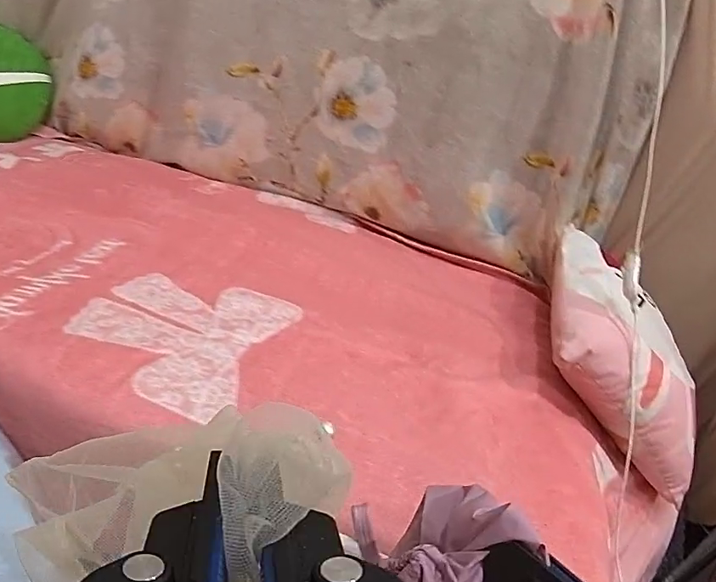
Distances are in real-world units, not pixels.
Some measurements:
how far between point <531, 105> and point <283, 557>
The distance is about 93 centimetres.
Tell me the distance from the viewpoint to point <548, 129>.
88 centimetres.
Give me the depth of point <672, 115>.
I'd say 77 centimetres.
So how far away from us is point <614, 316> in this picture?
That's 69 centimetres.
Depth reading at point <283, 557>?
I'd say 8 centimetres.
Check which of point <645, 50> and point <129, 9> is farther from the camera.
That's point <129, 9>.
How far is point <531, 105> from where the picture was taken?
It's 86 centimetres away.
